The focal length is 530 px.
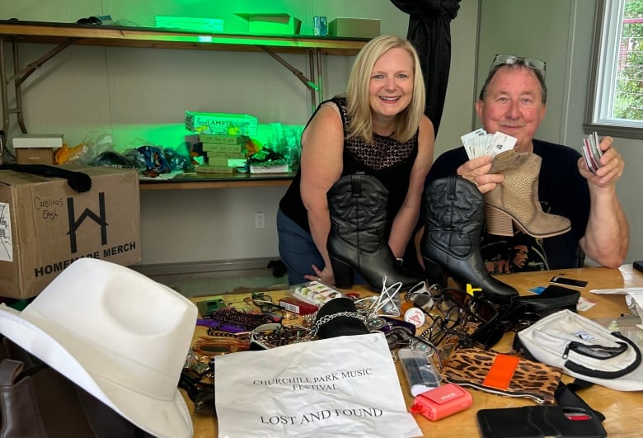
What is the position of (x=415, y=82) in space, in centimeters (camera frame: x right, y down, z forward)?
(31, -46, 177)

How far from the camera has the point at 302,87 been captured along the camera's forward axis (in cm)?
384

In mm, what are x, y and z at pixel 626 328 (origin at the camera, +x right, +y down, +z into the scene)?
(700, 252, 1220)

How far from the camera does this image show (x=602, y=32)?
8.89 feet

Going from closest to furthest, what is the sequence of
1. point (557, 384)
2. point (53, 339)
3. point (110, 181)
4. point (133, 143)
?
point (53, 339) < point (557, 384) < point (110, 181) < point (133, 143)

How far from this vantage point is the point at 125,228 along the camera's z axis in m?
1.64

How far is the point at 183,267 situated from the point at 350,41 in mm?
1988

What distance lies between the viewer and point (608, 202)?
165cm

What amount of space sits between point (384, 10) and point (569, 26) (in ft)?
4.63

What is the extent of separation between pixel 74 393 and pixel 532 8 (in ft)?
11.2

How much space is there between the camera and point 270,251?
4.06 meters

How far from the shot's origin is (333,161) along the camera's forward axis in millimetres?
1718

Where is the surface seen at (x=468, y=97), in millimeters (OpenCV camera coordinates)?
(1151, -948, 4152)

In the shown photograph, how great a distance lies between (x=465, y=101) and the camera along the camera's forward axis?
4148 mm

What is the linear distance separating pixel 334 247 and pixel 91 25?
2.28m

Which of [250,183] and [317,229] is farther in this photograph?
[250,183]

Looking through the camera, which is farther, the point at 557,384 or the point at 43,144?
the point at 43,144

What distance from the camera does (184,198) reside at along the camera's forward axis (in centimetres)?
385

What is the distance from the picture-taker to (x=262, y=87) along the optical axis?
3795mm

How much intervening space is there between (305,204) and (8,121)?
2497 mm

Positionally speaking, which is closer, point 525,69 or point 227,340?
point 227,340

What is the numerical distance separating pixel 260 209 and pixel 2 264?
265cm

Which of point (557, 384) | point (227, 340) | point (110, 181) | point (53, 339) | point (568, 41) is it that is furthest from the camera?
point (568, 41)
